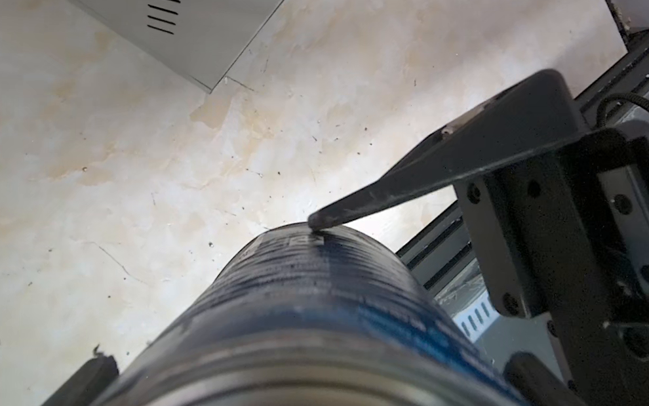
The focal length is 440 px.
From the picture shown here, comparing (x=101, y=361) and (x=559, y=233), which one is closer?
(x=101, y=361)

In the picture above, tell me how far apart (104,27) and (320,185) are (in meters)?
0.24

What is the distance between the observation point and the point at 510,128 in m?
0.12

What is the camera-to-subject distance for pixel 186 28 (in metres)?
0.27

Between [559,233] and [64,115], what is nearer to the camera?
[559,233]

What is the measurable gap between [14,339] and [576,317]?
1.274 ft

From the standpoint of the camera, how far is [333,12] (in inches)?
17.49

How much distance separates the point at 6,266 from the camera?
13.69 inches

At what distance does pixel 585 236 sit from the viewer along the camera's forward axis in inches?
5.94

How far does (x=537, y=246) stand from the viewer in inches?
6.62

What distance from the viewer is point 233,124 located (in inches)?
16.16

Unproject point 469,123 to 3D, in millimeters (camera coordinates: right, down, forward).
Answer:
(41, -22, 126)

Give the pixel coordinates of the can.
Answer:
(313,305)

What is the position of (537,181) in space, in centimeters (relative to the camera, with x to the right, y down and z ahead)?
(7.7, -0.9, 16.4)

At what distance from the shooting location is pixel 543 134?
12.4 centimetres

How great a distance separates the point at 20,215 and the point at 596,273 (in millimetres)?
387

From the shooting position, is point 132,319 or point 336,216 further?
point 132,319

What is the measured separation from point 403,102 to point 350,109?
0.07 m
